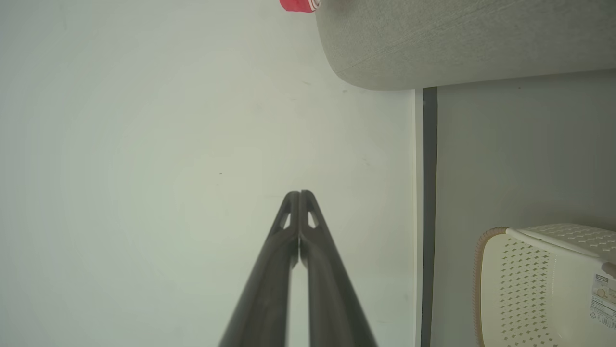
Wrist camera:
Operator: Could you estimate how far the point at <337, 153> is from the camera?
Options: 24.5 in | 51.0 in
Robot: 24.5 in
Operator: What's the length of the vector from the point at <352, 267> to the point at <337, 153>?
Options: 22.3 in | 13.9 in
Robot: 13.9 in
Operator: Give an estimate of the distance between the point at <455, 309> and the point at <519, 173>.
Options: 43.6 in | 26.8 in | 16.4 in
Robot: 16.4 in
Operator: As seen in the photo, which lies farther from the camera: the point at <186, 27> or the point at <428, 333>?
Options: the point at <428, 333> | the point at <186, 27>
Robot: the point at <428, 333>
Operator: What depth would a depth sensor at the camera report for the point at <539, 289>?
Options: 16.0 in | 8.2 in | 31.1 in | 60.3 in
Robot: 16.0 in
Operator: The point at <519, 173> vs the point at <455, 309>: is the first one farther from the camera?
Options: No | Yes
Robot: No
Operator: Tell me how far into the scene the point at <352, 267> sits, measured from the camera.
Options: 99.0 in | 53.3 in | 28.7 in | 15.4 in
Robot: 28.7 in
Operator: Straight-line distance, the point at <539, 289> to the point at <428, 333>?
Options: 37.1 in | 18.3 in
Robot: 18.3 in
